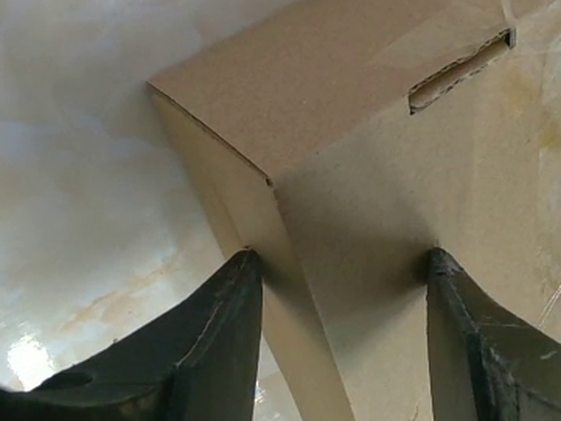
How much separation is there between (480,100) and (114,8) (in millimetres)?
76

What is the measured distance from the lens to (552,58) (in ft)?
0.417

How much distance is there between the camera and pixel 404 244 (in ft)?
0.424

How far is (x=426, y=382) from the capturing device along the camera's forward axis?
0.166 metres

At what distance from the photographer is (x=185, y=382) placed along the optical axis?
0.264ft

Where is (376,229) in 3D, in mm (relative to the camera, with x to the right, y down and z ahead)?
(19, 4, 121)

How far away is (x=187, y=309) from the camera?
107mm

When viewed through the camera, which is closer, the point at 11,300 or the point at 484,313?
the point at 484,313

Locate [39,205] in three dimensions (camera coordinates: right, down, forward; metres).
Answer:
(-0.051, -0.001, 0.135)

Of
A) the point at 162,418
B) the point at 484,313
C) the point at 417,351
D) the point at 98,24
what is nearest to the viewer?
the point at 162,418

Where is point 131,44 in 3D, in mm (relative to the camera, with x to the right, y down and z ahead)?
(-31, -35, 129)

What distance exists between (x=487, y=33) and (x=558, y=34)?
0.022m

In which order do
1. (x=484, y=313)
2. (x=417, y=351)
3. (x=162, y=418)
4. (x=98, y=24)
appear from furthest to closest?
(x=417, y=351) → (x=98, y=24) → (x=484, y=313) → (x=162, y=418)

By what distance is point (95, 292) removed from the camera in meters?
0.154

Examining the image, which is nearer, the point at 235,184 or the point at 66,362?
the point at 235,184

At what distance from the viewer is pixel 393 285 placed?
13.5 centimetres

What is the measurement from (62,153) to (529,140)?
104mm

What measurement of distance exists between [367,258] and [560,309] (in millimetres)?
107

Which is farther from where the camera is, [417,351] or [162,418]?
[417,351]

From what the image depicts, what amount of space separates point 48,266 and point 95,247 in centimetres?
1.1

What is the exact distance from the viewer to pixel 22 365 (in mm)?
152

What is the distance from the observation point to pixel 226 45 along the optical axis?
0.449 ft
